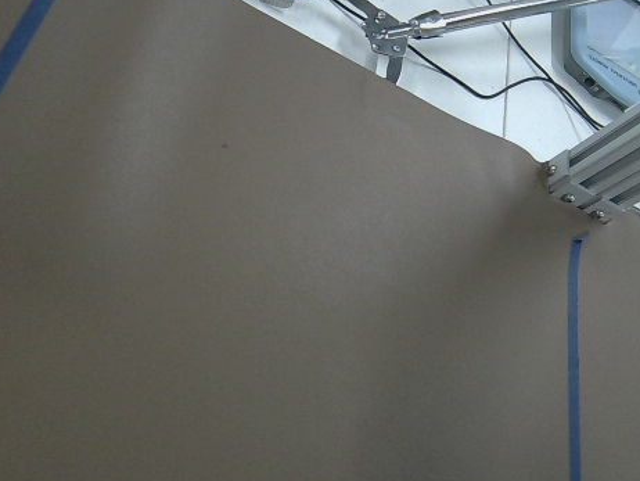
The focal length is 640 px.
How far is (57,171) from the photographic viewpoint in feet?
1.10

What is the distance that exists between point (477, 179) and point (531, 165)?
0.06 meters

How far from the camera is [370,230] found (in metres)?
0.41

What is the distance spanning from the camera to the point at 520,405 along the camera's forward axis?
40.7cm

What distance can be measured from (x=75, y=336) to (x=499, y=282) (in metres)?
0.28

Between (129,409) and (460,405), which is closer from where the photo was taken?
(129,409)

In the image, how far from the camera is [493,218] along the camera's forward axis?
18.47 inches

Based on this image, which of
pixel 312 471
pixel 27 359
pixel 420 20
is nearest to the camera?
pixel 27 359

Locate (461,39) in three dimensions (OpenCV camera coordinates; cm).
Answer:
(15.8, -22.4, 71.5)

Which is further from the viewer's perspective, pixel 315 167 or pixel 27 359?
pixel 315 167

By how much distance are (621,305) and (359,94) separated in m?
0.26

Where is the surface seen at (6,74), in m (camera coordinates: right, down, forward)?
(-0.163, -0.086, 0.345)

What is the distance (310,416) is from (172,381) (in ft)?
0.25

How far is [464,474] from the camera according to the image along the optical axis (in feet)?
1.21

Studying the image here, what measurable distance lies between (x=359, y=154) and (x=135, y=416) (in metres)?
0.22

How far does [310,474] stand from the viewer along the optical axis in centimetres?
33.2

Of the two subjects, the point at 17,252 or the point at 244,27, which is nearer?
the point at 17,252

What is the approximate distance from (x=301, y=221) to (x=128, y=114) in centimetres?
11.5

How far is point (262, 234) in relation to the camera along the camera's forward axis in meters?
0.38

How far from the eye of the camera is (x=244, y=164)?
0.39m

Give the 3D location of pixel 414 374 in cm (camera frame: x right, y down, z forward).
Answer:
(5.7, 8.1, 38.3)

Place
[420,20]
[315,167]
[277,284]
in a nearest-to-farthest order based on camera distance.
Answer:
[277,284] → [315,167] → [420,20]

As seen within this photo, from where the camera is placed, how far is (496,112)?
2.271 ft
